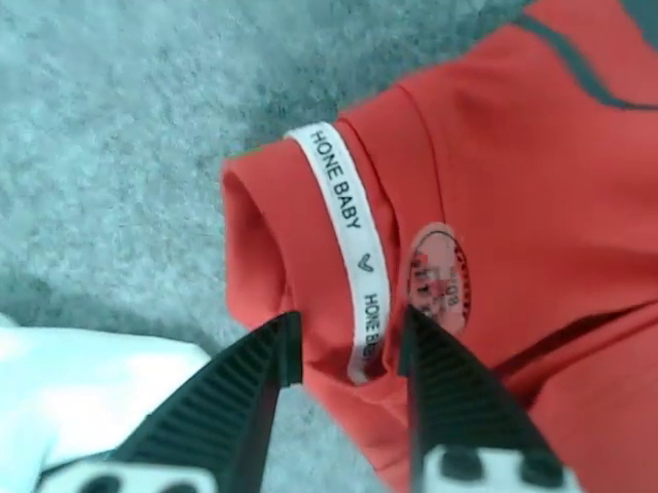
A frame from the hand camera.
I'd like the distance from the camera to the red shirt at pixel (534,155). The image puts the red shirt at pixel (534,155) at a depth of 0.132 m.
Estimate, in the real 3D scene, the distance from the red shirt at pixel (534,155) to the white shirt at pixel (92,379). The real-world distance between the red shirt at pixel (534,155) and the white shirt at pixel (92,379) is approximately 0.145 m.
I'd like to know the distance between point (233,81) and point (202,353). The 3D distance between point (233,81) and point (202,353) comes to 0.088 m.
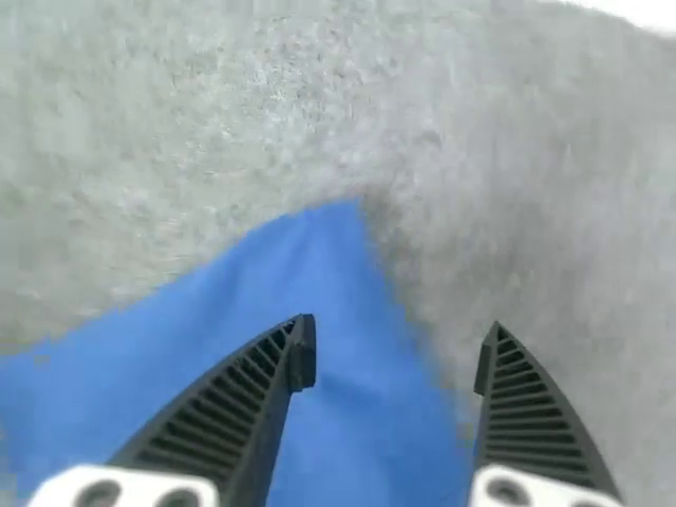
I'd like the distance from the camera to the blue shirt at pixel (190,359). The image puts the blue shirt at pixel (190,359) at a depth of 0.213 m.
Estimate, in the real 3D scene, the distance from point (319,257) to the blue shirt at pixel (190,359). The real-world distance between point (319,257) and the blue shirt at pixel (190,359) is approximately 0.074 m.
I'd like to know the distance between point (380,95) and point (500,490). The 3D distance between point (380,95) and point (500,490) comes to 0.200 m.
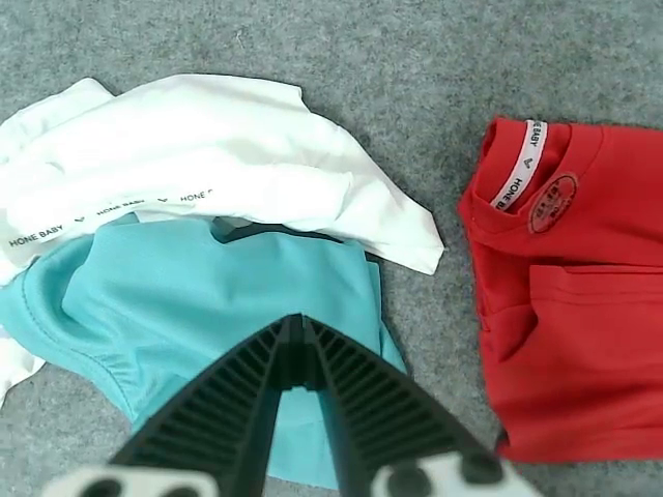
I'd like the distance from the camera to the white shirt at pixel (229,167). The image puts the white shirt at pixel (229,167) at a depth of 0.222 m.
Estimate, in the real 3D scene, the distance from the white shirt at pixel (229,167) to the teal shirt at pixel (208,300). The real-world distance between the white shirt at pixel (229,167) and the teal shirt at pixel (208,300) is approximately 0.064 m.
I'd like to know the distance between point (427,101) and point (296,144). The 3D distance between point (427,101) and point (296,144) comes to 0.087 m.
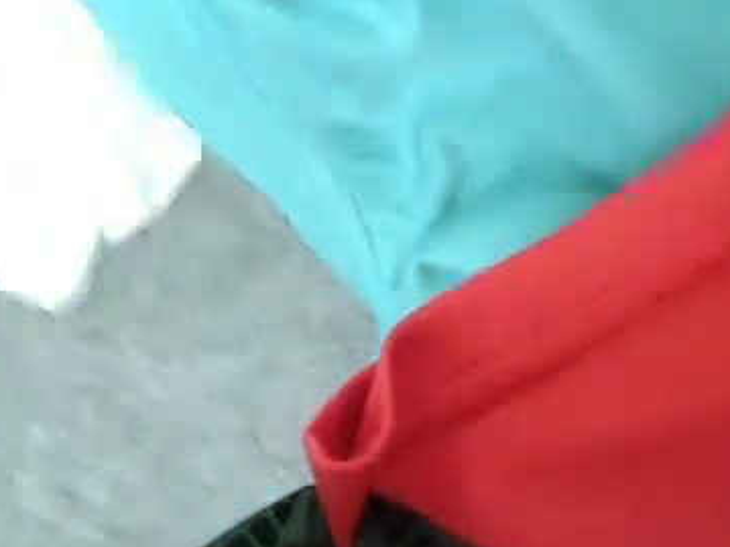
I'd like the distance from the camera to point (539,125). The image puts point (539,125) at a depth of 0.168 m.
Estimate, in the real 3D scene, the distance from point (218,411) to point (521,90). The real-world distance between point (218,411) and point (521,90) is approximately 0.119 m.
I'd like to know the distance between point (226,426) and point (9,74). The 3D distance between point (226,426) and point (9,74) comes to 0.099 m.
